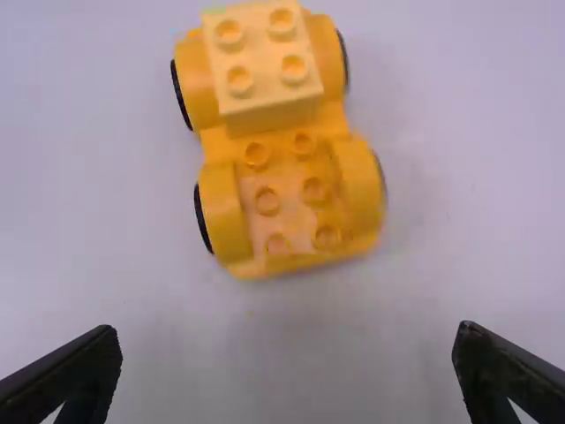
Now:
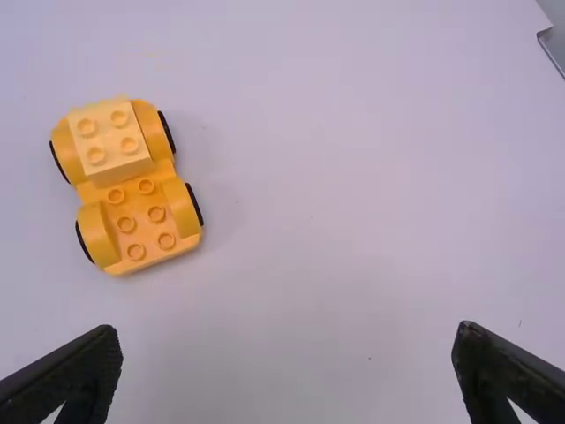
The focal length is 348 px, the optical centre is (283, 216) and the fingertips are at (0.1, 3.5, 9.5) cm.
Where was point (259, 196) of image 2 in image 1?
[463, 179]
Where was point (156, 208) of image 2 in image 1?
[315, 180]
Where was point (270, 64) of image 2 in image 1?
out of view
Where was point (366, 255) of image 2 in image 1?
out of view
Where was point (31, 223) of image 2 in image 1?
[135, 183]
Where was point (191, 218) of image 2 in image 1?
[370, 203]
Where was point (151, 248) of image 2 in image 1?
[300, 244]
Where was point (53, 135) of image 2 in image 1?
[177, 51]
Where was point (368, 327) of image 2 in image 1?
out of view
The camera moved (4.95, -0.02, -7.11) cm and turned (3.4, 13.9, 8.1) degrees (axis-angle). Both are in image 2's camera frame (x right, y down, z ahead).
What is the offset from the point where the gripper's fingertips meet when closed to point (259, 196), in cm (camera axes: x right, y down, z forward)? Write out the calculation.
In image 1: (463, 179)
Lens distortion: small
Corrected for the turn = (463, 179) rotated by (-3.4, -13.9, -8.1) degrees = (361, 185)
Disparity in x = 361 - 259 = 102 px
Pixels from centre = 361 - 283 = 78 px
Depth = (focal length * move right - pixels from centre * move ahead) / disparity = (348 * 4.95 - 78 * (-7.11)) / 102 = (1722.6 - (-554.58)) / 102 = 2277.18 / 102 = 22.3 cm
Right of the camera = (x - centre x) * depth / focal length = (259 - 283) * 22.3 / 348 = -1.5 cm
Down from the camera = (y - centre y) * depth / focal length = (196 - 216) * 22.3 / 348 = -1.3 cm
From the fingertips = (right, down, depth) - fingertips = (-1.5, -1.3, 22.3) - (0.1, 3.5, 9.5) = (-1.6, -4.8, 12.8) cm
Between the fingers? no
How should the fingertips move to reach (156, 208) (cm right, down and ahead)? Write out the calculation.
In image 1: (315, 180)
Lens distortion: small
Corrected for the turn = (315, 180) rotated by (-3.4, -13.9, -8.1) degrees = (226, 202)
Disparity in x = 226 - 156 = 70 px
Pixels from centre = 226 - 283 = -57 px
Depth = (focal length * move right - pixels from centre * move ahead) / disparity = (348 * 4.95 - (-57) * (-7.11)) / 70 = (1722.6 - 405.27) / 70 = 1317.33 / 70 = 18.8 cm
Right of the camera = (x - centre x) * depth / focal length = (156 - 283) * 18.8 / 348 = -6.9 cm
Down from the camera = (y - centre y) * depth / focal length = (208 - 216) * 18.8 / 348 = -0.4 cm
From the fingertips = (right, down, depth) - fingertips = (-6.9, -0.4, 18.8) - (0.1, 3.5, 9.5) = (-7.0, -3.9, 9.3) cm
Between the fingers? no
